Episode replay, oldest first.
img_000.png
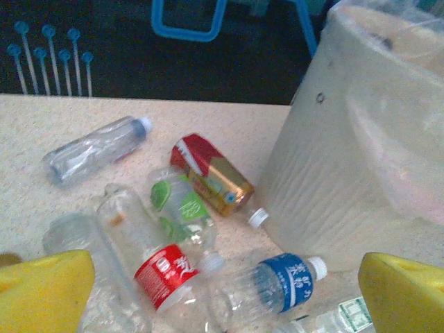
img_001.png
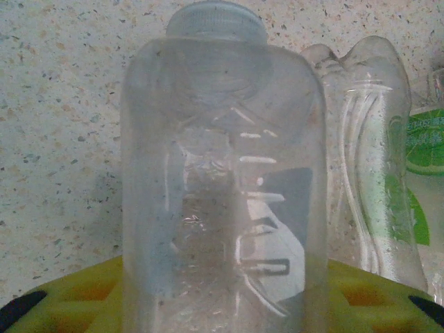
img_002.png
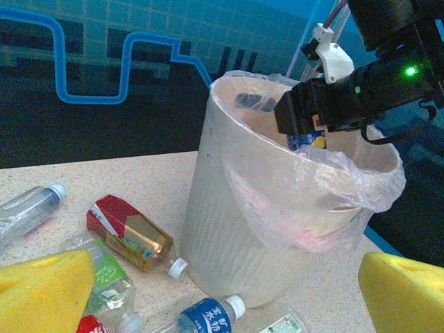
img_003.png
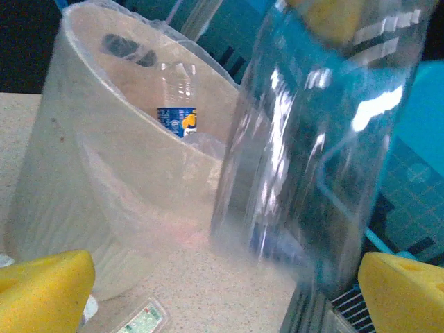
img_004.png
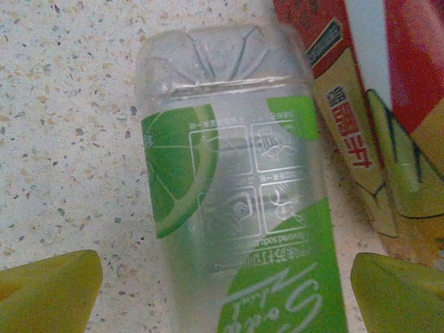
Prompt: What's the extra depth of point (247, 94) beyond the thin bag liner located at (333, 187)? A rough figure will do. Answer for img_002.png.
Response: ~20 centimetres

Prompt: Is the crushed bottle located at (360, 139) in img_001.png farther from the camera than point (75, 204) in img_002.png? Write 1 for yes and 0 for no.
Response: 0

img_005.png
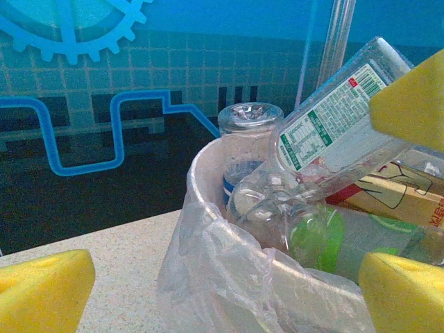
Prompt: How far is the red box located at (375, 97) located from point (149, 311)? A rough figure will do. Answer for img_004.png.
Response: ~13 centimetres

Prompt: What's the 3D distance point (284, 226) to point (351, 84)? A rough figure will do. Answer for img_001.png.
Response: ~8 centimetres

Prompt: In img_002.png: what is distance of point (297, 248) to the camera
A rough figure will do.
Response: ~32 centimetres

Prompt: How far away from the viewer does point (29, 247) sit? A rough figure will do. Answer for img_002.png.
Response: ~42 centimetres

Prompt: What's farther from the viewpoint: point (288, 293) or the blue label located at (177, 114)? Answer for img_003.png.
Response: point (288, 293)

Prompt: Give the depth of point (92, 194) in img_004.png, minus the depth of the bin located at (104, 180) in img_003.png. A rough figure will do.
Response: -8 centimetres

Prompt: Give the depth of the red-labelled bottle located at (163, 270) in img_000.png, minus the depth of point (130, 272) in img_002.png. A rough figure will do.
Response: -14 centimetres

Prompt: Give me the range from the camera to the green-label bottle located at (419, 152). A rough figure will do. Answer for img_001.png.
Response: ~15 centimetres

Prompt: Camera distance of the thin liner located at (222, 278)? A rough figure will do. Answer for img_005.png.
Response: ~14 centimetres

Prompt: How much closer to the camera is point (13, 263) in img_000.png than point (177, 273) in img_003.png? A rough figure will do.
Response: 20 centimetres

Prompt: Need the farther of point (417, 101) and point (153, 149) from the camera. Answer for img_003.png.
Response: point (417, 101)

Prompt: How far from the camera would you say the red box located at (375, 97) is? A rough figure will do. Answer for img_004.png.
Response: ~9 centimetres

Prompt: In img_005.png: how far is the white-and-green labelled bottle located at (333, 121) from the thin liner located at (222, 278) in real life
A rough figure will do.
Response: ~11 centimetres

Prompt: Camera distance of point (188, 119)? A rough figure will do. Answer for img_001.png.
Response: ~7 centimetres

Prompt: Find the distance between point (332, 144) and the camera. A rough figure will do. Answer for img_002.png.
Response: ~44 centimetres

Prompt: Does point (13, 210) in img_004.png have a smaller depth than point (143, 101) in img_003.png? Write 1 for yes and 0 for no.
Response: 1

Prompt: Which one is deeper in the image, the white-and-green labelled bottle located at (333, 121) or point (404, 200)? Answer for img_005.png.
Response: point (404, 200)

